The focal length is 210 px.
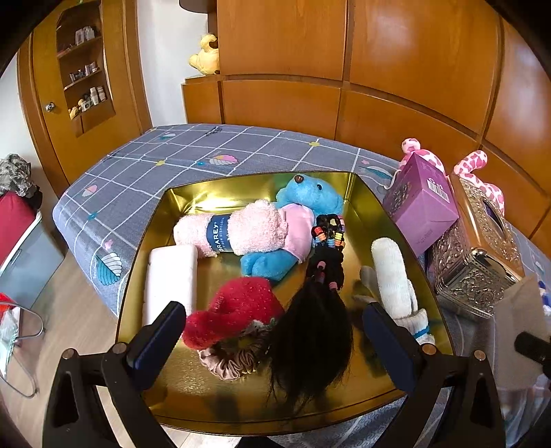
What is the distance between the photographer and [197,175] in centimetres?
38.1

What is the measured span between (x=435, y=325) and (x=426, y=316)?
0.016 meters

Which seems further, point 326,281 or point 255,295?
point 326,281

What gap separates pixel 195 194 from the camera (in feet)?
0.942

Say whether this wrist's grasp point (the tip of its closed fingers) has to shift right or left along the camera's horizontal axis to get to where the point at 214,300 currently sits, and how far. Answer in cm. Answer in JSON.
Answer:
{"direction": "left", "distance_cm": 4.7}

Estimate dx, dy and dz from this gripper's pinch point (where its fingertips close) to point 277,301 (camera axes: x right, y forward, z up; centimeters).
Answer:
(0.3, 4.0, -1.6)

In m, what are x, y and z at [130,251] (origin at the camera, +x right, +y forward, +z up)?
(-0.205, 0.253, -0.016)

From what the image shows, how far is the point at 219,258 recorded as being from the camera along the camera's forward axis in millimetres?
245

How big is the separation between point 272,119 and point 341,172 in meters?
0.395

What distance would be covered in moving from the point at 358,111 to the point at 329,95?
0.280ft

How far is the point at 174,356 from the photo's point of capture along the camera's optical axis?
16.6cm

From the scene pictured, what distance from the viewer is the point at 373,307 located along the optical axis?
9.8 centimetres

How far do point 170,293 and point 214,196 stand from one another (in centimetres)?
16.0

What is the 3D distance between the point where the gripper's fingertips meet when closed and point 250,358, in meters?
0.064

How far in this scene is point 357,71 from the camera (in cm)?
35.6

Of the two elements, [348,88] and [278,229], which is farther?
[348,88]

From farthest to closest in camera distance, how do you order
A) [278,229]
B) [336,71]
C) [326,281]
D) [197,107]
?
1. [197,107]
2. [336,71]
3. [278,229]
4. [326,281]

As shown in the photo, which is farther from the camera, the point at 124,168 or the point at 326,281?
the point at 124,168

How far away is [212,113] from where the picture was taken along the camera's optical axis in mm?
630

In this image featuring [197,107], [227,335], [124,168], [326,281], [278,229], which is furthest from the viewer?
[197,107]

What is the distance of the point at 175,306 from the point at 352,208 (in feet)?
0.915

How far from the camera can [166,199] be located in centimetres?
26.1

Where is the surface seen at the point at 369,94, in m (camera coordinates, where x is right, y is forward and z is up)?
(0.236, 0.389, 0.356)

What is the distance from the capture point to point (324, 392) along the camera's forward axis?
14.7 centimetres

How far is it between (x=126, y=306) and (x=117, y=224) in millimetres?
215

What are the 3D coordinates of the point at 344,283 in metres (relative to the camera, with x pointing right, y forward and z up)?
(0.079, 0.223, -0.048)

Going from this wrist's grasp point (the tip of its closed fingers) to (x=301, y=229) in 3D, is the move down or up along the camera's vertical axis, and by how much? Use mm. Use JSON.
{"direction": "up", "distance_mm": 46}
